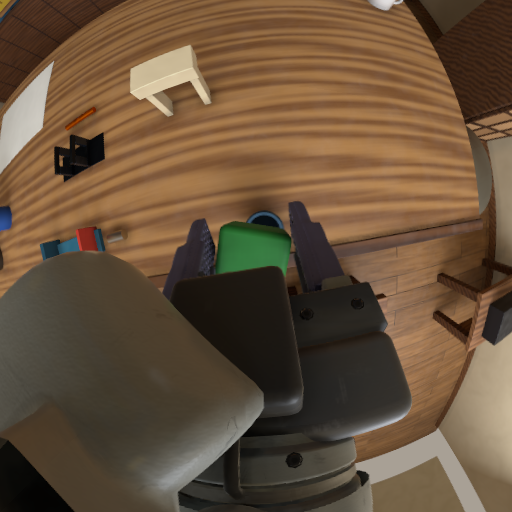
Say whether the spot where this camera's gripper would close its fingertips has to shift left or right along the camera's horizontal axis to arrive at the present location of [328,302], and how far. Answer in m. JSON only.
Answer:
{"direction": "right", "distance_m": 0.029}

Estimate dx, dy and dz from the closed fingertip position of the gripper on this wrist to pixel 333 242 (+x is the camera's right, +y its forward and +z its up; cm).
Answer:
(16.9, 28.5, 0.7)

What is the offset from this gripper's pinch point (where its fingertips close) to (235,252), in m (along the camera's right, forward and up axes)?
(-0.009, -0.012, -0.019)

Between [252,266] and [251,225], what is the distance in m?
0.035

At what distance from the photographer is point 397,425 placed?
1.609 meters

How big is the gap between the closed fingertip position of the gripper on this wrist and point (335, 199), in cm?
32.9

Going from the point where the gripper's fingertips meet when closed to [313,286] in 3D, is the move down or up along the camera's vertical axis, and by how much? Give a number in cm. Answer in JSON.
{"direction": "down", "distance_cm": 3.5}

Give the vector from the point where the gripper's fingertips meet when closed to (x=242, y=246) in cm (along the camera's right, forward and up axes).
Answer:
(-0.4, -1.3, -1.6)

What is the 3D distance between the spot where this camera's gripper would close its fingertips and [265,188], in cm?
29.3

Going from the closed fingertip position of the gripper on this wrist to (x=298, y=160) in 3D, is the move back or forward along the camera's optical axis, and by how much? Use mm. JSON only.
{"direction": "forward", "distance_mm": 252}

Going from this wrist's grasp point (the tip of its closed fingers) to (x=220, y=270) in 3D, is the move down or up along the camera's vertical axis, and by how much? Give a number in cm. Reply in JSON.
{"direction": "down", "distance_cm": 3.2}

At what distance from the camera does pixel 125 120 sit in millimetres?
398

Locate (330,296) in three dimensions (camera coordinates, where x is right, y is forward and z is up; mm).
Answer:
(26, 71, -14)

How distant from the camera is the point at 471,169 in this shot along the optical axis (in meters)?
0.372

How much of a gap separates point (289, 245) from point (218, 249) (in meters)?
0.048

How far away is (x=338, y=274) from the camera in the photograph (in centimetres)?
9.0

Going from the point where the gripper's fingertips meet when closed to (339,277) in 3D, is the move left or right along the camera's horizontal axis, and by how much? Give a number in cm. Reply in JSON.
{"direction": "right", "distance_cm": 4.0}

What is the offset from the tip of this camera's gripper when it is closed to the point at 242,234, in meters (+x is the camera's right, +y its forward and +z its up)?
(-0.004, -0.015, -0.008)

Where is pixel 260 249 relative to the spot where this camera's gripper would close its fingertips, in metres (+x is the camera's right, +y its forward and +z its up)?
(0.008, -0.013, -0.018)
